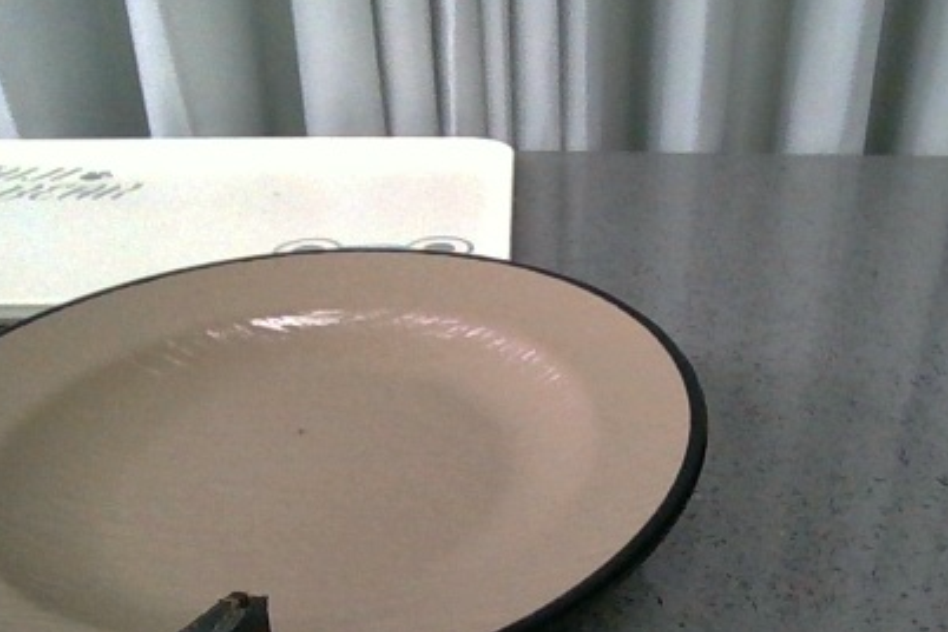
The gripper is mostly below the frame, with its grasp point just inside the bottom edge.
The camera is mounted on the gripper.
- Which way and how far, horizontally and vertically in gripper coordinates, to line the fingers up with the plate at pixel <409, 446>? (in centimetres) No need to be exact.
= 6 to the left; 9 down
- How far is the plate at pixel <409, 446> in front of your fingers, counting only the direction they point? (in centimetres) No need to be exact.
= 18
